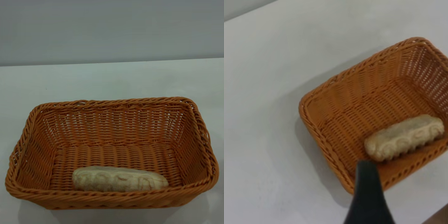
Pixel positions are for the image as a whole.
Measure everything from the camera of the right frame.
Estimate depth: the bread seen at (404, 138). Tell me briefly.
The estimated depth of the bread seen at (404, 138) from the camera is 490 millimeters.

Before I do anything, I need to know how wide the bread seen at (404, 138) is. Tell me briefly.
The width of the bread seen at (404, 138) is 57 millimeters.

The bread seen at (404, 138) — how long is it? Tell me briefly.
End to end, the bread seen at (404, 138) spans about 148 millimeters.

